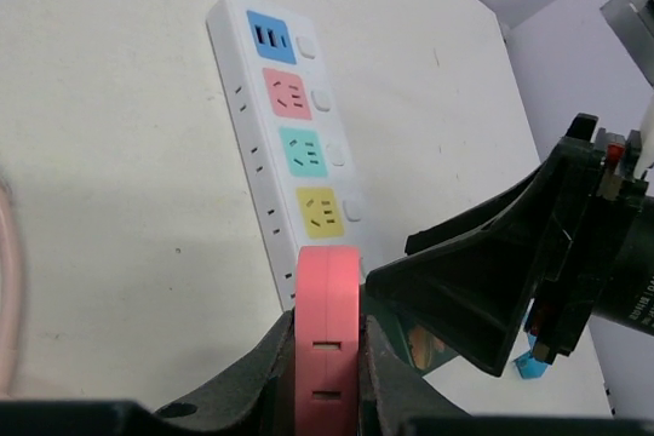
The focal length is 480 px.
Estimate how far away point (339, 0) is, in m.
0.449
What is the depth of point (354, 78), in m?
0.430
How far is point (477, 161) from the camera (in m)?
0.567
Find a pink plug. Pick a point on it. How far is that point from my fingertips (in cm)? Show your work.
Where the fingertips would meet: at (332, 323), depth ≈ 14.9 cm
Pink plug: at (327, 361), depth ≈ 10.2 cm
Forward = object depth - fingertip depth = 10.2 - 14.9 = -4.7 cm
Right of the fingertips ≈ 0.1 cm
Down from the fingertips ≈ 0.3 cm
Total distance = √(forward² + right² + down²) = √((-4.7)² + 0.1² + 0.3²) = 4.7 cm
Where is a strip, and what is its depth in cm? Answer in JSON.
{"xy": [282, 119], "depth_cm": 30.8}
